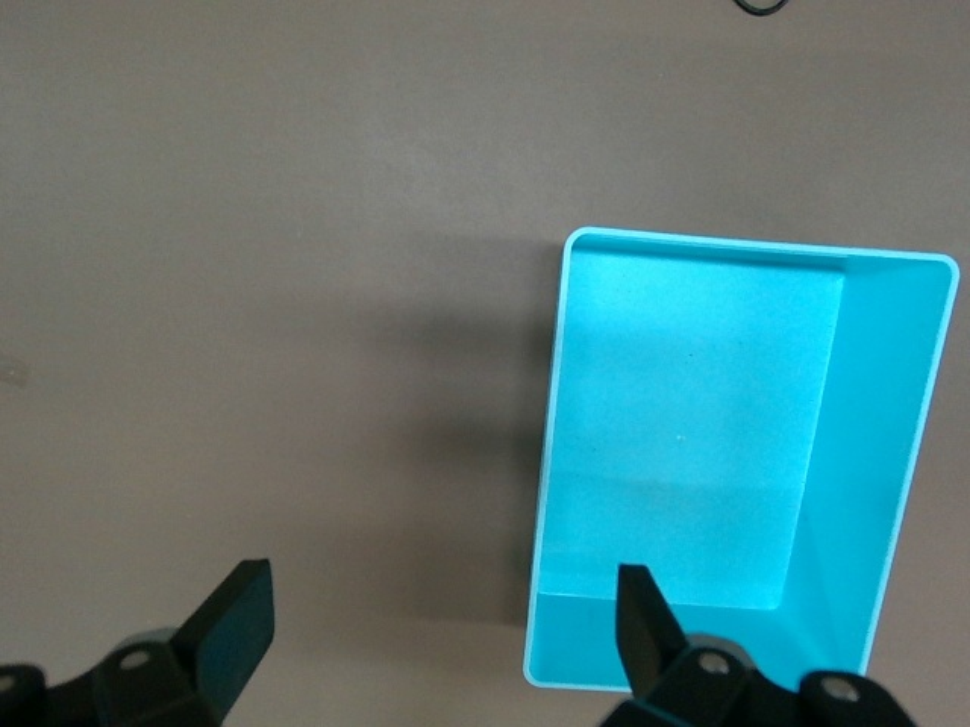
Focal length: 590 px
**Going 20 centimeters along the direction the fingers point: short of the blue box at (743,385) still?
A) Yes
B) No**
A)

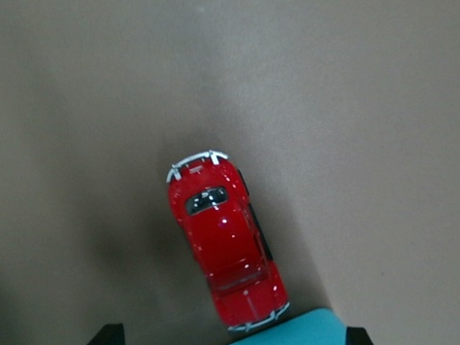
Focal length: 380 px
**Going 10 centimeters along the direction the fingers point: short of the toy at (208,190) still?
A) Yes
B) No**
B)

